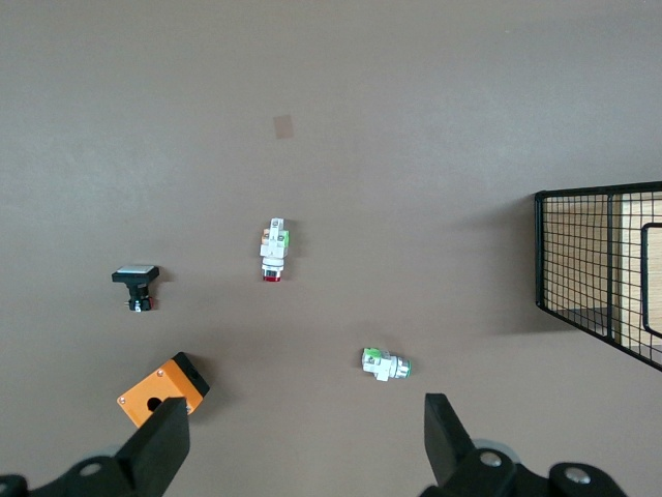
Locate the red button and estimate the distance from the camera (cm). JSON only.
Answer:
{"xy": [273, 250], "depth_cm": 51.7}

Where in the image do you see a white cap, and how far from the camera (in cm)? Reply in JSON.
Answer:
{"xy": [136, 284], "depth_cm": 53.2}

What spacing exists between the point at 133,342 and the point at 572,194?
605 millimetres

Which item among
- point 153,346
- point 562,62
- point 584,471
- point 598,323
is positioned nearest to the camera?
point 584,471

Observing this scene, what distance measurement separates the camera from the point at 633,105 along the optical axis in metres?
0.51

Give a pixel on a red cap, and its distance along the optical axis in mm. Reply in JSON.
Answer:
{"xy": [271, 279], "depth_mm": 528}

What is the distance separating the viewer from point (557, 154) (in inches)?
20.60

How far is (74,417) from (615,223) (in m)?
0.74

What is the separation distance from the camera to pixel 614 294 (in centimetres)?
39.0

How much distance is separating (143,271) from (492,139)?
49.8 cm

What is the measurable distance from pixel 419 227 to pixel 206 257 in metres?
0.30

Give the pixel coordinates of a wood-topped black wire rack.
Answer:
(605, 268)

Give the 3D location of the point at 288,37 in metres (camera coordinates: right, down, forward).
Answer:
(-0.060, -0.279, 0.517)

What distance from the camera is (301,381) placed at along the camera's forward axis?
0.57m

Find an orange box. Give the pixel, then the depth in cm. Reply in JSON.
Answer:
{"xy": [162, 386], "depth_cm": 51.1}

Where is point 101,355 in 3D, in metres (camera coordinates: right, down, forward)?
(-0.339, 0.149, 0.579)

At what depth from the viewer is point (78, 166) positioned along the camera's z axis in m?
0.55

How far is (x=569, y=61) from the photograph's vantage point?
20.06 inches

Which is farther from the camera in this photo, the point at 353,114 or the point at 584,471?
the point at 353,114

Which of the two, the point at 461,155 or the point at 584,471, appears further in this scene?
the point at 461,155

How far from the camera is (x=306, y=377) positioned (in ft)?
1.88

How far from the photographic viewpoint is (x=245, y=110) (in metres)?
0.53
